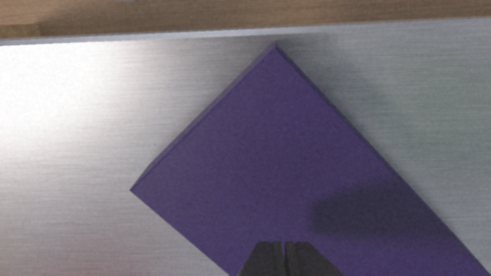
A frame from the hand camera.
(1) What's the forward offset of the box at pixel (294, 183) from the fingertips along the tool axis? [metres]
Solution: 0.018 m
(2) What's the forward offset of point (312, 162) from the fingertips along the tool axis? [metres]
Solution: 0.018 m
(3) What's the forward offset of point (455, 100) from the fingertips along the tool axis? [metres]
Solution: 0.038 m
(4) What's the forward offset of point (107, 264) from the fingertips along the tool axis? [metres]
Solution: 0.047 m
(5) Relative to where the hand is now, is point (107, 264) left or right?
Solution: Left
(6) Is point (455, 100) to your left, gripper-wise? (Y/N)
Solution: N
